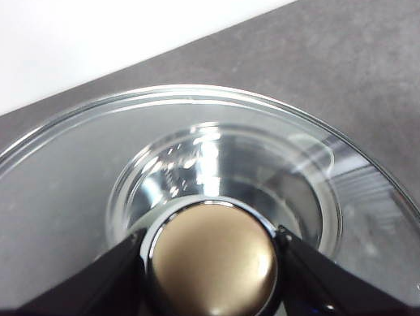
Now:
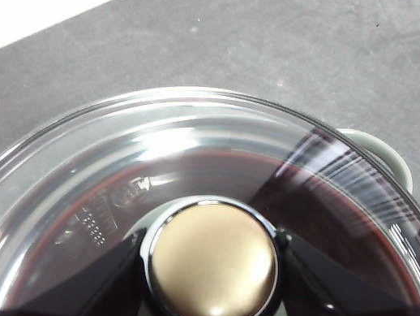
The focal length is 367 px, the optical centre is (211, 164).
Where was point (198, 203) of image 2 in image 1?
moved
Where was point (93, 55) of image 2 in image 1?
[166, 83]
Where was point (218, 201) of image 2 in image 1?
moved
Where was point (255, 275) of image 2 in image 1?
moved
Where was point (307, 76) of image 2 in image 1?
[309, 106]
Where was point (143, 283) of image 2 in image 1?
on the gripper
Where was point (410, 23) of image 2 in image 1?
[392, 73]
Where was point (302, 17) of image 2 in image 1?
[312, 64]
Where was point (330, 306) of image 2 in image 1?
on the gripper
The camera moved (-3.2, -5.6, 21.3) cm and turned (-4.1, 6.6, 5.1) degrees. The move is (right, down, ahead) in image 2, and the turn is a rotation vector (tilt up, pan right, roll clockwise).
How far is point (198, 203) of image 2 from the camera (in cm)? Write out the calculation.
Match in image 1: it moved, so can't triangulate
Depth by eye ≈ 11.7 cm
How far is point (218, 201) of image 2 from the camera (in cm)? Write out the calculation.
Match in image 1: it moved, so can't triangulate
Depth by eye ≈ 11.8 cm
